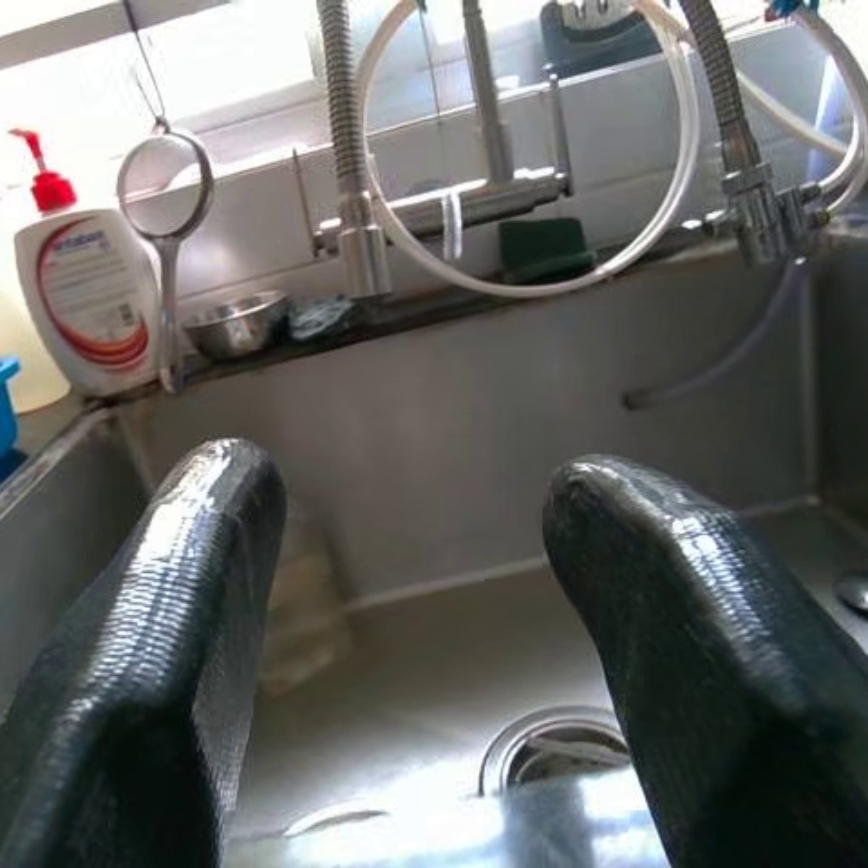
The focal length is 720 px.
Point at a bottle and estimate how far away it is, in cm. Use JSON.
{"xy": [85, 266], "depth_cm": 51.2}
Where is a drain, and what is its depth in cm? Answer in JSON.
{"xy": [572, 740], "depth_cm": 43.8}
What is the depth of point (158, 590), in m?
0.06
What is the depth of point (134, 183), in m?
0.55
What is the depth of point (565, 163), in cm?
50.5
